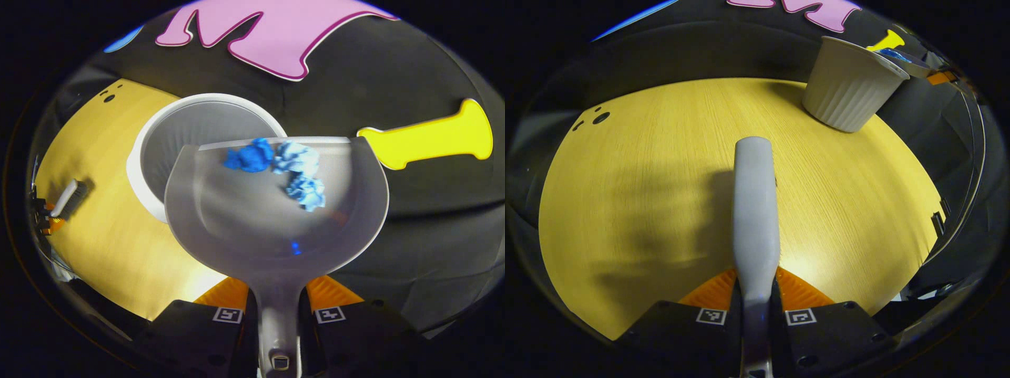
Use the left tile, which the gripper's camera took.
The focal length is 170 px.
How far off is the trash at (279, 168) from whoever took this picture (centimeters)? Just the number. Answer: 18
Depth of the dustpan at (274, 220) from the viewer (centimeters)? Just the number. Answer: 17
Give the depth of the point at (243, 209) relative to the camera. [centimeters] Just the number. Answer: 17
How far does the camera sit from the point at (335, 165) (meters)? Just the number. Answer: 0.17
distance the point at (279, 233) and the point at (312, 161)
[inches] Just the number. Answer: 4
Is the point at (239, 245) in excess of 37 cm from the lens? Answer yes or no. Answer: no
